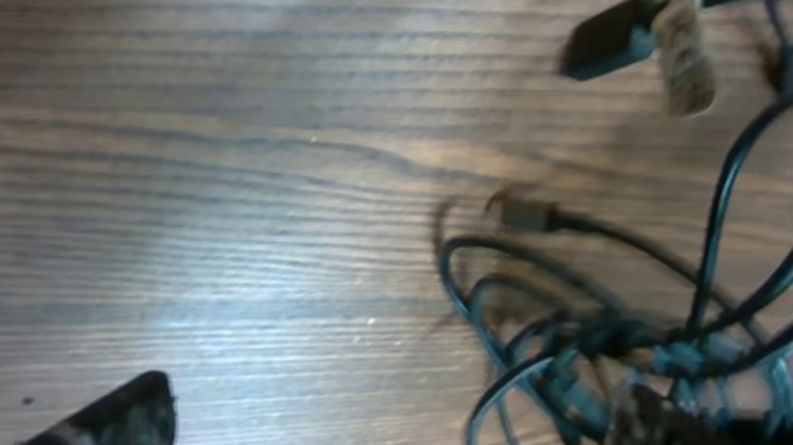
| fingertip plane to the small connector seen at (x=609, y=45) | 14.9 cm |
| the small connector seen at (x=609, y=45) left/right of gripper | right |
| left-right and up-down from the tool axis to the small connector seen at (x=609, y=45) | right 8.0 cm and up 3.4 cm |
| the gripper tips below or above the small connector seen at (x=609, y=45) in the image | below |
